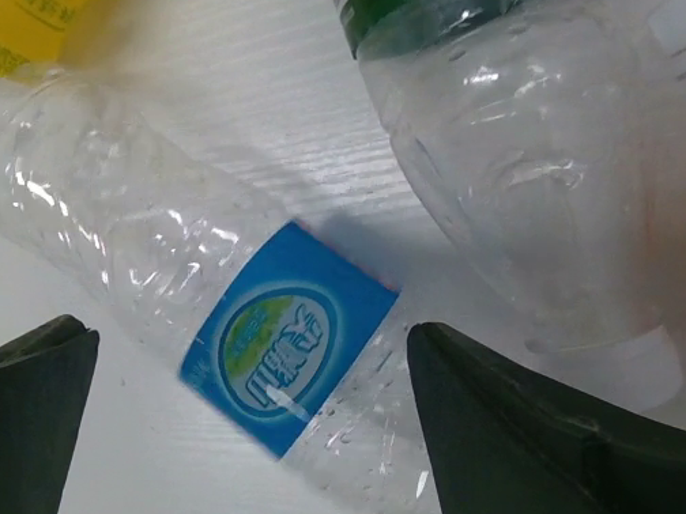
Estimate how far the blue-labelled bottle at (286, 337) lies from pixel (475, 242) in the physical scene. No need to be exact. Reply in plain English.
The straight-line distance between pixel (475, 242) and the blue-labelled bottle at (286, 337) is 0.06 meters.
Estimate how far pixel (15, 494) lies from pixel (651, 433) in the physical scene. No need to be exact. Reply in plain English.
The straight-line distance between pixel (651, 433) and pixel (15, 494) is 0.10 meters.
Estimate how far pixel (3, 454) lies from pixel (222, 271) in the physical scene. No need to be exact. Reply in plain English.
The straight-line distance between pixel (222, 271) and pixel (3, 454) is 0.08 meters.
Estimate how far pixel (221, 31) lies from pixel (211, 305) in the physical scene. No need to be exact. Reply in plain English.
The straight-line distance between pixel (211, 305) and pixel (221, 31) is 0.10 meters.
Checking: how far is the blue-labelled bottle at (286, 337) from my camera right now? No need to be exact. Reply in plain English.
The blue-labelled bottle at (286, 337) has a depth from the camera of 0.15 meters.
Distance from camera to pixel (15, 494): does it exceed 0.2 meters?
No.
